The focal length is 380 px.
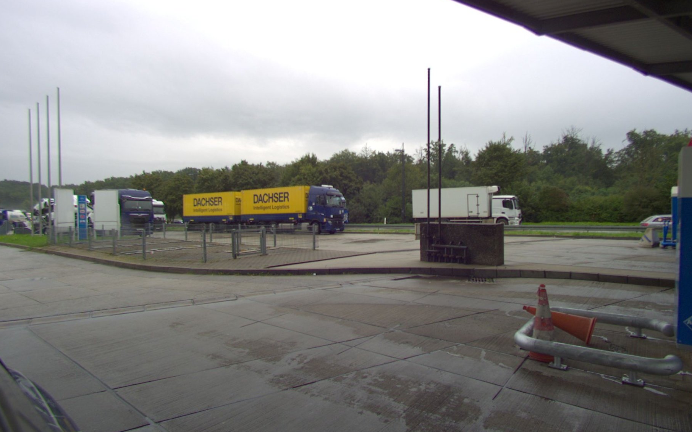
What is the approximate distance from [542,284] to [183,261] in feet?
31.6

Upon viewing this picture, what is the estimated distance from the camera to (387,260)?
11.4m

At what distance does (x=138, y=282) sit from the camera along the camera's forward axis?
9.03 metres

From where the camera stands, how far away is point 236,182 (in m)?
60.1

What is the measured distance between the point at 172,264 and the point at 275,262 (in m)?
3.06

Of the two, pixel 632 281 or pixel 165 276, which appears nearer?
pixel 632 281

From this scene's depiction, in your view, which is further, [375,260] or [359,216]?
[359,216]

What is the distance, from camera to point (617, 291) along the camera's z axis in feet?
23.4

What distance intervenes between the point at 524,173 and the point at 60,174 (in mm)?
42808

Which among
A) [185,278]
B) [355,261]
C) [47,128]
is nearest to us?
[185,278]

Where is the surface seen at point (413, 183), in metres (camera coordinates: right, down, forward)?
(8.54, -4.03, 48.41)

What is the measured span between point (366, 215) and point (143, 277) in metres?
44.5

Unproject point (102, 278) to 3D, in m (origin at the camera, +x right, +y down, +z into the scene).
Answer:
(-6.28, 1.56, 9.82)

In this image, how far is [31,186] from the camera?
2992 centimetres

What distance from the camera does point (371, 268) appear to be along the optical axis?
9.58m

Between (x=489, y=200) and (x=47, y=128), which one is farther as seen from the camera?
(x=489, y=200)

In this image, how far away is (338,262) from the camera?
10884 millimetres

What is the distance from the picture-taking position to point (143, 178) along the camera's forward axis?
75694 millimetres

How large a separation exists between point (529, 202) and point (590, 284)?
1409 inches

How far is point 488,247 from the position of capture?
31.6ft

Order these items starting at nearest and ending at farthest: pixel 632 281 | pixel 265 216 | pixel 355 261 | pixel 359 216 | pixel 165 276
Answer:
pixel 632 281, pixel 165 276, pixel 355 261, pixel 265 216, pixel 359 216

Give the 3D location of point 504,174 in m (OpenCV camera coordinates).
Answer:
(17.23, -4.39, 41.53)

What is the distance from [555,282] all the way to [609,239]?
686 inches
